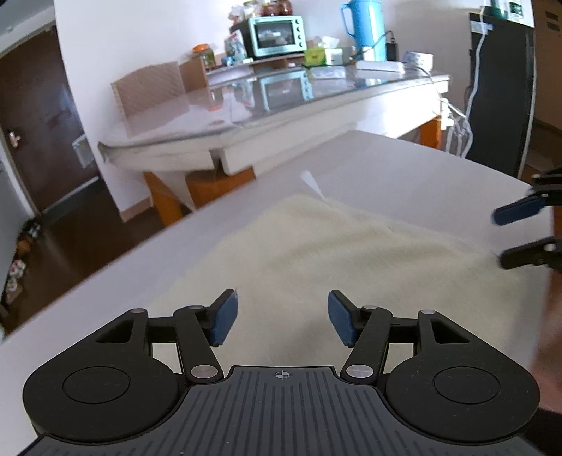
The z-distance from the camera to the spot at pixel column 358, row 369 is 2.4 inches.
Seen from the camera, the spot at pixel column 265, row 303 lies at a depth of 8.0 inches.
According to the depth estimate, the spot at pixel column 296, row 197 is 12.8 inches from the camera.
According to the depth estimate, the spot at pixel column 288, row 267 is 9.2 inches from the camera.
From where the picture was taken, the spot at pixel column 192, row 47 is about 54.7 inches away.
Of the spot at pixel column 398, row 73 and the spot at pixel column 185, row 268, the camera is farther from the spot at pixel column 398, row 73.
